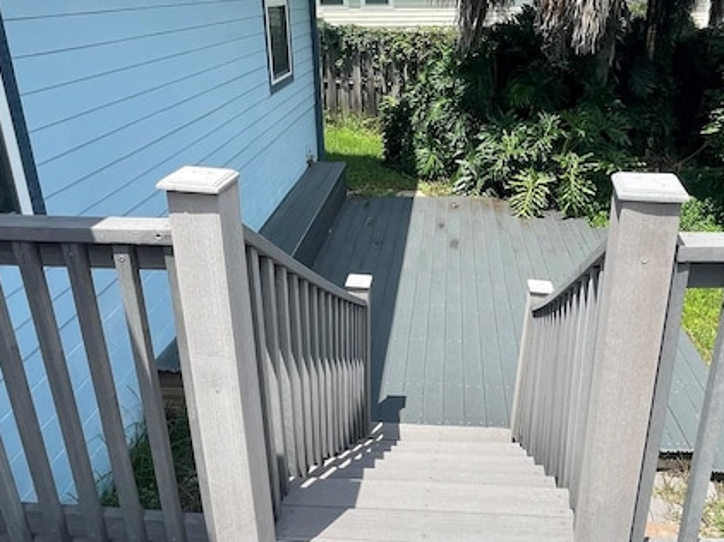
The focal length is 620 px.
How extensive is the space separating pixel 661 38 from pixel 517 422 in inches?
238

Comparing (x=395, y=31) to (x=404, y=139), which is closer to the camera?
(x=404, y=139)

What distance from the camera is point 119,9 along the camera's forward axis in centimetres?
339

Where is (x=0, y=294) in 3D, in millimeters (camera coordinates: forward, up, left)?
(1569, -53, 864)

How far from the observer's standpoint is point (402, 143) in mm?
8465

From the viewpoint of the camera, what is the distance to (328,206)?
6583 millimetres

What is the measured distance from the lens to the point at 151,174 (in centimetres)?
383

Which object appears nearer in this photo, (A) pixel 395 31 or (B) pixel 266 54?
(B) pixel 266 54

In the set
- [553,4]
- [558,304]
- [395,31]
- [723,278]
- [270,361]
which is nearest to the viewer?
[723,278]

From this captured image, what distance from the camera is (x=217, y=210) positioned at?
52.9 inches

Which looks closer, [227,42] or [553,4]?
[227,42]

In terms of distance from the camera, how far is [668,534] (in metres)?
2.66

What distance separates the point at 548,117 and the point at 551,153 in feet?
1.38

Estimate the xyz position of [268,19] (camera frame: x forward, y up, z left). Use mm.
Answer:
(6122, 2501, 918)

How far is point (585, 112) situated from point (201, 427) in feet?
21.0

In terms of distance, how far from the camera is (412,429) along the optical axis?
3.67 m

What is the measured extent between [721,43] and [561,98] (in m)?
2.11

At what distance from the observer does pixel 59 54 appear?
287cm

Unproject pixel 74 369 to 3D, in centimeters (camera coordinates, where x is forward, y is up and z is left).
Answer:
(307, -46, 135)

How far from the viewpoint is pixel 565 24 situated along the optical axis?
6046mm

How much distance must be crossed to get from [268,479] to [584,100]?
254 inches

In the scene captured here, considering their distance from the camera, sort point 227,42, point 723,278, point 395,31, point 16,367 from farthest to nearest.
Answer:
1. point 395,31
2. point 227,42
3. point 16,367
4. point 723,278

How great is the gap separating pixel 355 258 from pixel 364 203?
1689 mm
